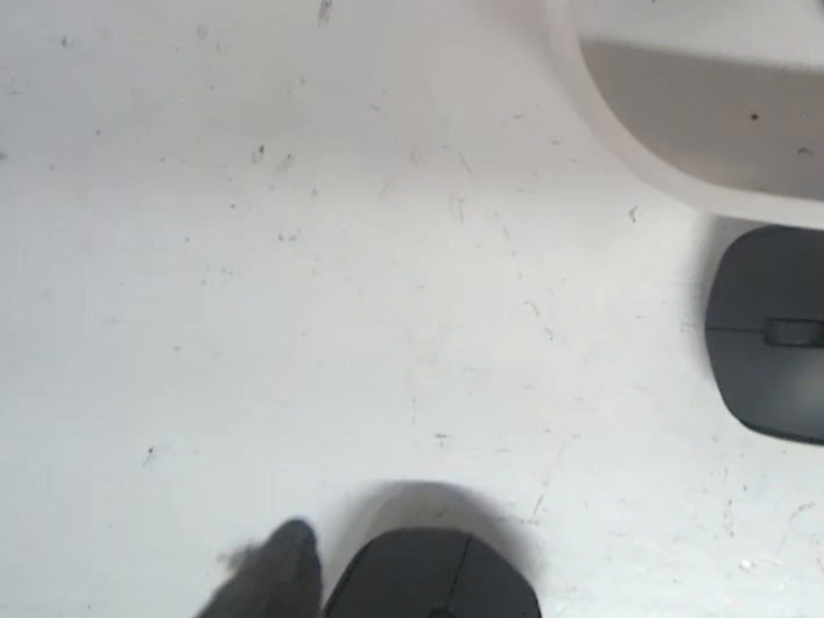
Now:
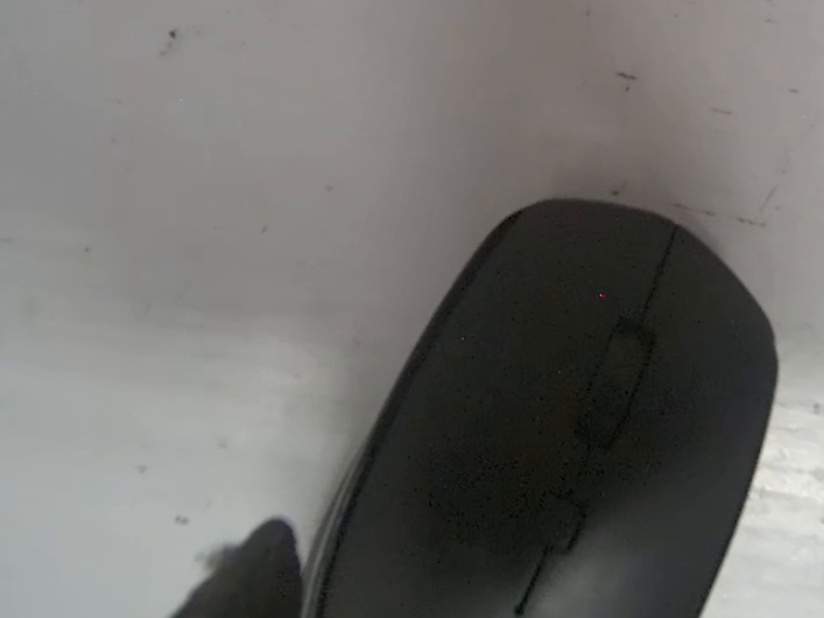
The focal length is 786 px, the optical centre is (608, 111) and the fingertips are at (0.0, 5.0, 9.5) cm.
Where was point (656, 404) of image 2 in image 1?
out of view
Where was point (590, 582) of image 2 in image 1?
out of view
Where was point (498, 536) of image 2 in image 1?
out of view
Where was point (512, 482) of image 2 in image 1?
out of view
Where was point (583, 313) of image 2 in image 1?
[408, 608]
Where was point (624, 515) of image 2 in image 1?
out of view
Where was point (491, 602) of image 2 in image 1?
out of view
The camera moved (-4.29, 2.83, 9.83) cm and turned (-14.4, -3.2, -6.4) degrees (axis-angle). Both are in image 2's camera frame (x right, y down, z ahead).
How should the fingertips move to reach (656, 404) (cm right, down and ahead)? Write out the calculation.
Same point in image 1: out of view, so can't triangulate
Depth by eye: about 11.8 cm
Right of the camera: about 0.7 cm
Down from the camera: about 4.1 cm
From the fingertips = (right, down, depth) - fingertips = (0.7, 4.1, 11.8) - (0.0, 5.0, 9.5) = (0.7, -0.9, 2.3) cm
If I closed now, would that point be between the fingertips? no
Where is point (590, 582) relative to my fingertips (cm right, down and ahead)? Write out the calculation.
Same point in image 1: out of view, so can't triangulate
Depth by eye: about 11.3 cm
Right of the camera: about -0.3 cm
Down from the camera: about 6.3 cm
From the fingertips = (right, down, depth) - fingertips = (-0.3, 6.3, 11.3) - (0.0, 5.0, 9.5) = (-0.3, 1.3, 1.8) cm
If I closed now, would that point be between the fingertips? no
